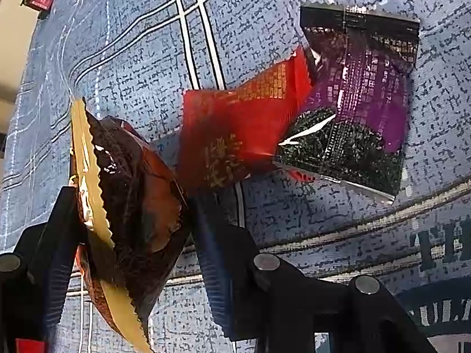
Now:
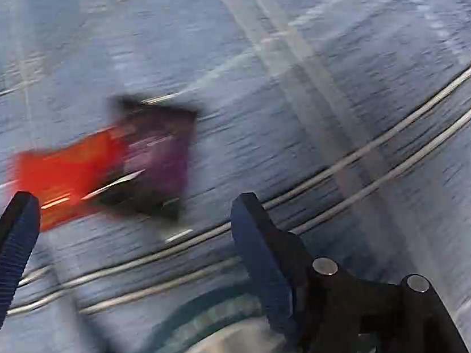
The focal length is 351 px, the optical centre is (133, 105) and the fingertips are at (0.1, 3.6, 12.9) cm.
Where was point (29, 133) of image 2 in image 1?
[200, 67]
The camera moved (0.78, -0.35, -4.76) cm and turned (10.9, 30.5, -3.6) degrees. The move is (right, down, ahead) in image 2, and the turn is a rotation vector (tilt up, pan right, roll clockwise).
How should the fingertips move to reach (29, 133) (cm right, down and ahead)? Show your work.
Match in image 1: (200, 67)
Lens distortion: too large to triangulate
Depth by eye ≈ 22.4 cm
Right of the camera ≈ -6.8 cm
Down from the camera ≈ 1.8 cm
Offset = (right, down, depth) - fingertips = (-6.8, 1.8, 22.4) - (0.1, 3.6, 12.9) = (-6.9, -1.8, 9.5) cm
Between the fingers? no
